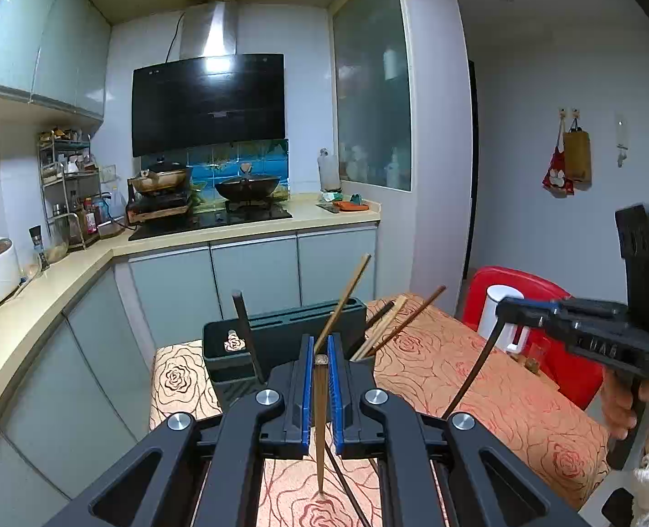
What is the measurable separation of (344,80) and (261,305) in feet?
4.30

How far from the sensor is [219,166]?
1.47m

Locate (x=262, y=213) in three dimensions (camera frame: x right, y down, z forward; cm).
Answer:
(-29.3, -23.9, 129.6)

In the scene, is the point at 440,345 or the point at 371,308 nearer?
the point at 440,345

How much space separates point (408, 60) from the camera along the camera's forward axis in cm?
82.8

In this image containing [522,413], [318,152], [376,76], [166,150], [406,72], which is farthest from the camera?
[318,152]

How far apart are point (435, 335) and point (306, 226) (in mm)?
757

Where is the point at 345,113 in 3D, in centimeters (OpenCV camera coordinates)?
(12.3, -86.5, 145.1)

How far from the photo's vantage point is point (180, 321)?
111.8 centimetres

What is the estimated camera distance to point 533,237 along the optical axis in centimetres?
171.5

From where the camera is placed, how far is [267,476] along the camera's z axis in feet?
0.91

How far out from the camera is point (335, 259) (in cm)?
127.3

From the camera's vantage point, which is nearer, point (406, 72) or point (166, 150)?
point (406, 72)

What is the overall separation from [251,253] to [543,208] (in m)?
2.00

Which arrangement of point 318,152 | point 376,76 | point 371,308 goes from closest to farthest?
point 371,308 → point 376,76 → point 318,152

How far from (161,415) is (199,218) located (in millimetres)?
1076

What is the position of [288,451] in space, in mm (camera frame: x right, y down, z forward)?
(-9, 47, 58)

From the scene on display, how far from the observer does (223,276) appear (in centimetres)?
112.3

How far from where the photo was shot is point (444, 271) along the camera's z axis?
1158 millimetres

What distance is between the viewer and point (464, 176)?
3.383 ft

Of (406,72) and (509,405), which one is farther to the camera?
(406,72)

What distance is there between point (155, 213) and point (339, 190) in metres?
1.04

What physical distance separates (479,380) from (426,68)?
1.03 meters
